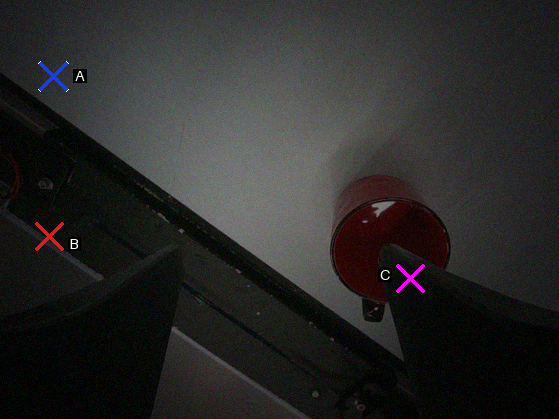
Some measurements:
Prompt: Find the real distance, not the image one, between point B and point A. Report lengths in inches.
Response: 7.1 inches or so.

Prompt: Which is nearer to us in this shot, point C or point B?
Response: Point C is closest.

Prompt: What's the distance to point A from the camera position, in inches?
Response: Depth: 13.1 inches.

